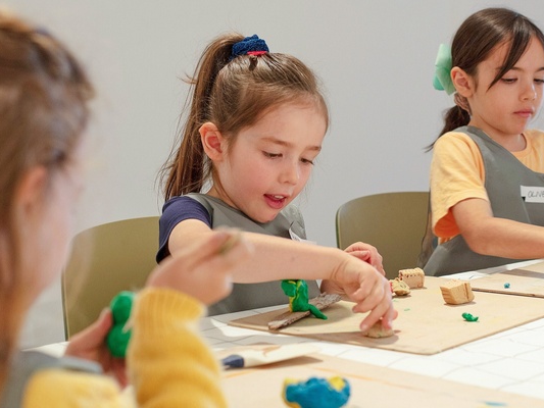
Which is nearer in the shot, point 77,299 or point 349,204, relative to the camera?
point 77,299

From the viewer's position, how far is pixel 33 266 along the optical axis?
562mm

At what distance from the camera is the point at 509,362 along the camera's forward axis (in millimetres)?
925

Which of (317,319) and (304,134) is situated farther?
(304,134)

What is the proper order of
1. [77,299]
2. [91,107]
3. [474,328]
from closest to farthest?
[91,107] → [474,328] → [77,299]

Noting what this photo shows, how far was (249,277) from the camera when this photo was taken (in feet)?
4.00

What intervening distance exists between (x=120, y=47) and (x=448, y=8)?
1.45 meters

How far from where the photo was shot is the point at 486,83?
1.88 meters

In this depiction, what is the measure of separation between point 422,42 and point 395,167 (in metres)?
0.48

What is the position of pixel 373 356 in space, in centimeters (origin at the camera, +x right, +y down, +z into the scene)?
(12, 17, 97)

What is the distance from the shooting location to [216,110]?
1523mm

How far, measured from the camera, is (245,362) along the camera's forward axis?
906mm

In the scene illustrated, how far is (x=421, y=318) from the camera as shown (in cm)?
115

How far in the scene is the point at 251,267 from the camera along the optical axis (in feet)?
3.97

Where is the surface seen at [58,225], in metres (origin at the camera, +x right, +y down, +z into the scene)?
(-0.15, 0.01, 0.58)

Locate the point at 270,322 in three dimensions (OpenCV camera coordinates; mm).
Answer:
(-1, 161, 1146)

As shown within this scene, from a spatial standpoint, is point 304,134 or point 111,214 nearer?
point 304,134

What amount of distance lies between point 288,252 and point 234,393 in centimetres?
42

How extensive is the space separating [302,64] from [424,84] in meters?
1.75

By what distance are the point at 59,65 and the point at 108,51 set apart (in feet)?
5.55

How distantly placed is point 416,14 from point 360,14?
0.95ft

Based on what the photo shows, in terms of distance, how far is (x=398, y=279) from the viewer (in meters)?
1.36

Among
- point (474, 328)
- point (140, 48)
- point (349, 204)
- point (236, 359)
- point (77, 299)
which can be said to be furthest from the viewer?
point (140, 48)
